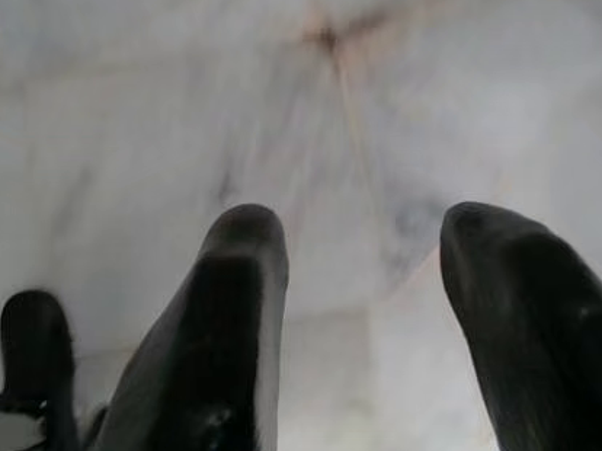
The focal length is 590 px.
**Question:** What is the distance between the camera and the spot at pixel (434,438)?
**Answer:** Along the camera's viewing axis, the spot at pixel (434,438) is 65.8 centimeters out.

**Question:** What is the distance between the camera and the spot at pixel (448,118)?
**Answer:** Along the camera's viewing axis, the spot at pixel (448,118) is 68.8 centimeters out.

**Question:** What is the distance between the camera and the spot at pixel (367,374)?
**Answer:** Along the camera's viewing axis, the spot at pixel (367,374) is 66.0 centimeters out.

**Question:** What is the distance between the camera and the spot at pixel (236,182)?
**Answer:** Along the camera's viewing axis, the spot at pixel (236,182) is 67.2 centimeters out.

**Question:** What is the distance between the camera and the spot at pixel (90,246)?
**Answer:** Along the camera's viewing axis, the spot at pixel (90,246) is 66.2 centimeters out.

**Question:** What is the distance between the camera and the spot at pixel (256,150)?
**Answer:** Along the camera's viewing axis, the spot at pixel (256,150) is 67.6 centimeters out.

